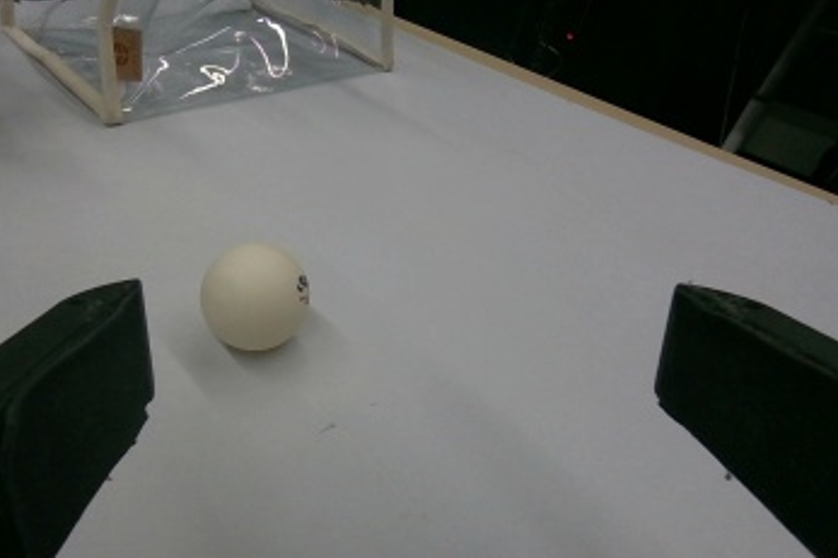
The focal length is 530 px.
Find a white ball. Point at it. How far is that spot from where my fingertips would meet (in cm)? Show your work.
Where the fingertips would meet: at (400, 298), depth: about 11.2 cm
White ball: at (254, 295), depth: about 17.9 cm
Ahead = object depth - fingertip depth = 17.9 - 11.2 = 6.7 cm
Right of the fingertips: about -4.4 cm
Down from the fingertips: about 0.3 cm
Total distance = sqrt(ahead^2 + right^2 + down^2) = sqrt(6.7^2 + (-4.4)^2 + 0.3^2) = 8.0 cm
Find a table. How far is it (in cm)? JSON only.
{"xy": [522, 221], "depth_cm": 29.9}
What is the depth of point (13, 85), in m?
0.36
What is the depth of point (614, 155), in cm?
37.9
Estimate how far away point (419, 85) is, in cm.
44.3
